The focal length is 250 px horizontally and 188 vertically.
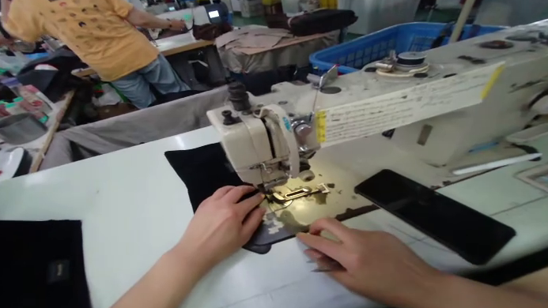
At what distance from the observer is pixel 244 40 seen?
1.313 metres

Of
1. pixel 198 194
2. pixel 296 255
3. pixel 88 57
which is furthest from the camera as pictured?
pixel 88 57

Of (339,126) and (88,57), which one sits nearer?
(339,126)

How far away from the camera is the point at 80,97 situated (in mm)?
1374

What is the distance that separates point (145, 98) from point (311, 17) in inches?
47.36

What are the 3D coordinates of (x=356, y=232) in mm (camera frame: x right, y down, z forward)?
(90, 117, 297)

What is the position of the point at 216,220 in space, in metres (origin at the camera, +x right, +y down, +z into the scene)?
(-0.073, 0.111, 0.307)

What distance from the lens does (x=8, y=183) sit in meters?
0.492

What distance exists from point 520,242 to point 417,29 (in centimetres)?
141.3

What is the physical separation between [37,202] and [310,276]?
0.515 m

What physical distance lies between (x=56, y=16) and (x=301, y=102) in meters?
1.411

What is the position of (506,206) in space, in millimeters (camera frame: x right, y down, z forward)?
(307, 91, 376)

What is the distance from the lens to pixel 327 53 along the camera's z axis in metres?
1.091

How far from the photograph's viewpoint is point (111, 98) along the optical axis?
1429mm

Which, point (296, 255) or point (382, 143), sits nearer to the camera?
point (296, 255)

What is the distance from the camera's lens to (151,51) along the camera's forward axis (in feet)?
4.086

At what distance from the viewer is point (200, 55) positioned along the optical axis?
1727mm

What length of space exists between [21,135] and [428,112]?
3.773ft

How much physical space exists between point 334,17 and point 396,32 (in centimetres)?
37.7

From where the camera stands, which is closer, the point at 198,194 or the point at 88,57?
the point at 198,194

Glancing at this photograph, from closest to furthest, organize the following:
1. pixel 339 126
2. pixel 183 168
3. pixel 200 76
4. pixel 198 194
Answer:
pixel 339 126
pixel 198 194
pixel 183 168
pixel 200 76

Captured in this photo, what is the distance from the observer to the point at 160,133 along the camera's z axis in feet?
3.348

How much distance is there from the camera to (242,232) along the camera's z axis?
328mm
